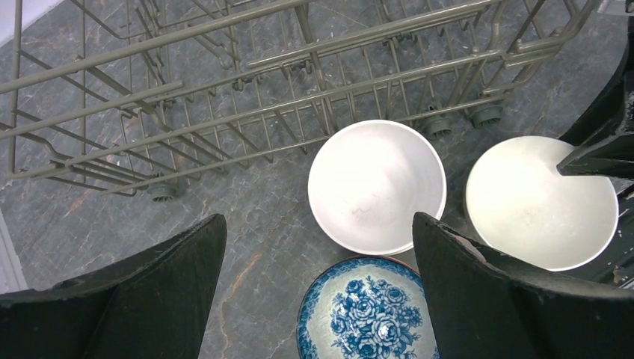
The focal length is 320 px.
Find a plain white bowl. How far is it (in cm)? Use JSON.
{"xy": [377, 181], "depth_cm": 30.6}
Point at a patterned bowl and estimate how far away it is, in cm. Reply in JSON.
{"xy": [364, 321], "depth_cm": 29.4}
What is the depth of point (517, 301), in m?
0.069
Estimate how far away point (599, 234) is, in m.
0.268
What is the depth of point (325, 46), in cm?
19.2
